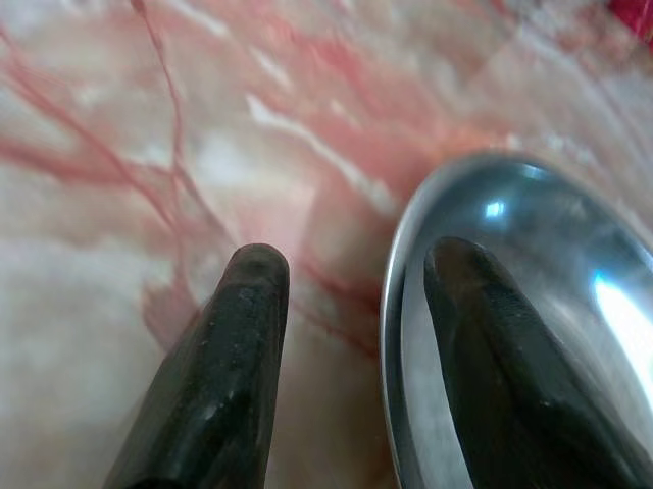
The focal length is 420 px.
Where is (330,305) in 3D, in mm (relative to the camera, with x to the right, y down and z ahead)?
(0, 19, 131)

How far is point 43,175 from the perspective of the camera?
11.0 cm

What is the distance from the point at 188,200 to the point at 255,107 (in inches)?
2.07

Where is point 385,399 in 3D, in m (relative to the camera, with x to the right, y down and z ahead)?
(0.015, 0.042, 0.112)

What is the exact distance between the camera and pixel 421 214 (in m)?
0.158

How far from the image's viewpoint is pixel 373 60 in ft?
0.706

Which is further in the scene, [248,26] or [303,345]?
[248,26]

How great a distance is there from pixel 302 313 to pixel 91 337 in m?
0.055

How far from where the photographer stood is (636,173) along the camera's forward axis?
0.332 m

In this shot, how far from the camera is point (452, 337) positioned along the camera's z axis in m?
0.077

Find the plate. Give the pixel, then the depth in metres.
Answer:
[552,275], 0.195 metres

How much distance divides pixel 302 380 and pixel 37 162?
93 millimetres

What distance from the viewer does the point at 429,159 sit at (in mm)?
193

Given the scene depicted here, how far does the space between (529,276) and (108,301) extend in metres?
0.173

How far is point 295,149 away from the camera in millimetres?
158

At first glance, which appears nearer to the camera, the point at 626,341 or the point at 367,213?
the point at 367,213

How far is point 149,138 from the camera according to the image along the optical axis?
0.428ft

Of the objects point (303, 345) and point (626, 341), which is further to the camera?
point (626, 341)
